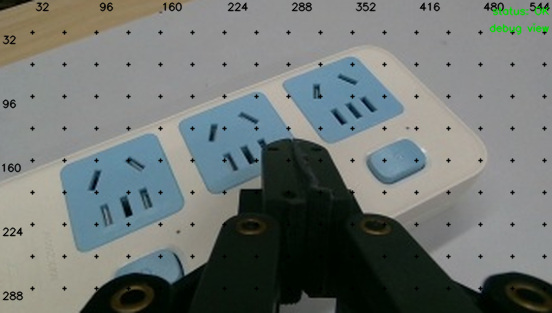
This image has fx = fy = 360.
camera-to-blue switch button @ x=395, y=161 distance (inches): 4.6
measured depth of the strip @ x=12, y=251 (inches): 4.1
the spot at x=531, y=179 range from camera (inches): 5.8
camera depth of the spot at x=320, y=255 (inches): 3.1
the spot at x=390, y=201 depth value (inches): 4.4
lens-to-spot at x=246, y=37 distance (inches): 8.0
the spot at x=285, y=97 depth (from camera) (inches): 5.4
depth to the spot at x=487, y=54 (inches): 7.6
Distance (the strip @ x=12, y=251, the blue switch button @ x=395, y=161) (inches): 4.7
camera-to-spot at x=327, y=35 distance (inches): 8.0
